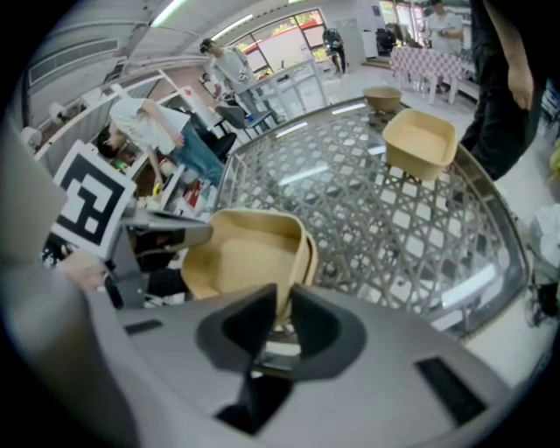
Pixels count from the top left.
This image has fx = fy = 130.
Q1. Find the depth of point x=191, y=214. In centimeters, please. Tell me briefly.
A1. Roughly 118.8 cm from the viewpoint.

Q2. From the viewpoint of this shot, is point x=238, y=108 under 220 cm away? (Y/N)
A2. Y

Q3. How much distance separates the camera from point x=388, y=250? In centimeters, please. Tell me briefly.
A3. The camera is 14.7 cm from point x=388, y=250.

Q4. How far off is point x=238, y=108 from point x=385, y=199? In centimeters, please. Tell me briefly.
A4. Straight line: 155.2 cm.

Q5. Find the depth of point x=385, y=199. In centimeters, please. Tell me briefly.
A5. Estimated at 17.6 cm.

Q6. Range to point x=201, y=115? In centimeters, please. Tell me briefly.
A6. About 175.7 cm.

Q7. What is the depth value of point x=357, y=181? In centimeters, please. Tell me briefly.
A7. Looks like 21.2 cm.

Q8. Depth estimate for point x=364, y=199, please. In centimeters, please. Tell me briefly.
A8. Roughly 19.2 cm from the viewpoint.

